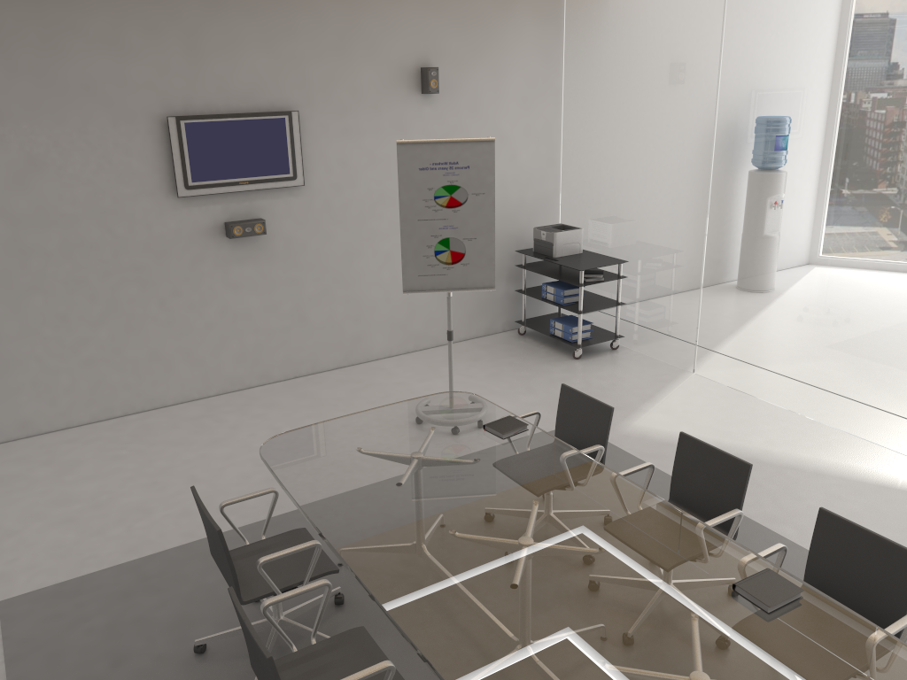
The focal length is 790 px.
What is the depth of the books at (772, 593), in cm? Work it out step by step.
Edges: (734, 585), (802, 591)
Real size ≈ 24.6 cm
Apparent size = sqrt((802 - 734)^2 + (591 - 585)^2) = 68 px
Depth = focal length * real size / apparent size = 790 * 24.6 / 68 = 285.8 cm
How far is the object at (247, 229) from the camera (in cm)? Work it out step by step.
Edges: (224, 230), (265, 225)
Real size ≈ 32.7 cm
Apparent size = sqrt((265 - 224)^2 + (230 - 225)^2) = 41 px
Depth = focal length * real size / apparent size = 790 * 32.7 / 41 = 630.1 cm
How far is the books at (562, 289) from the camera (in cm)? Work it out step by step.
Edges: (541, 285), (578, 293)
Real size ≈ 35.2 cm
Apparent size = sqrt((578 - 541)^2 + (293 - 285)^2) = 38 px
Depth = focal length * real size / apparent size = 790 * 35.2 / 38 = 731.8 cm
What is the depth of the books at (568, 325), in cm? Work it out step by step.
Edges: (549, 324), (591, 324)
Real size ≈ 39.1 cm
Apparent size = 591 - 549 = 42 px
Depth = focal length * real size / apparent size = 790 * 39.1 / 42 = 735.5 cm
